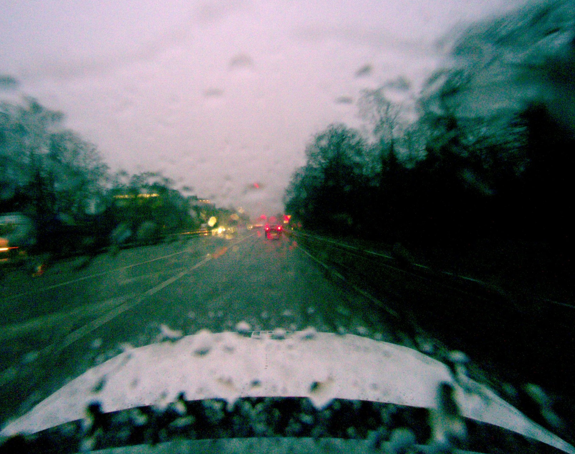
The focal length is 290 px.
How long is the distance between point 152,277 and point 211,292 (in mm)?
3265

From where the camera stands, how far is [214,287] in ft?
23.3

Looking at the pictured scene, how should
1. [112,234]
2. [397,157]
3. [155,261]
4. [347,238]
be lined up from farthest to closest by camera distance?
1. [397,157]
2. [112,234]
3. [347,238]
4. [155,261]

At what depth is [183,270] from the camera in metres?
9.50

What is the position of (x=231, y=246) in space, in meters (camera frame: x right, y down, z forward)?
(-3.98, 1.35, 20.24)

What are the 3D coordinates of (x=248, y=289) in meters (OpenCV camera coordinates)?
(-0.96, 1.52, 7.02)

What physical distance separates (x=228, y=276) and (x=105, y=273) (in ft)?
16.0

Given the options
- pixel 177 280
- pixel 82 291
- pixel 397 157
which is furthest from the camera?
pixel 397 157

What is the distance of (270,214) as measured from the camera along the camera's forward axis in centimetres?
4809

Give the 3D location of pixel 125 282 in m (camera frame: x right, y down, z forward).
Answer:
(-4.74, 1.59, 8.10)

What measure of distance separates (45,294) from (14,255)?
1128 centimetres

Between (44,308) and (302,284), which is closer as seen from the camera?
(44,308)

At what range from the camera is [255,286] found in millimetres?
7149

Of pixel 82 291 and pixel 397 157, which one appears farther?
pixel 397 157

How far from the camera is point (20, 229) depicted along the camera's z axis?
2425cm

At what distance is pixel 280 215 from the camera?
48.2 meters

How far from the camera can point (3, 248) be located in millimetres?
13769

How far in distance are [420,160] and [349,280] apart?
16.3m

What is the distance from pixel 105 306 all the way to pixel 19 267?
1365 centimetres

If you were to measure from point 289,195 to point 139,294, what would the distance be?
140 feet

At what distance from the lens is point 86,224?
1277 inches

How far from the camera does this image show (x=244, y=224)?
2853 inches

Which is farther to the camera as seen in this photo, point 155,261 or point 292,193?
point 292,193
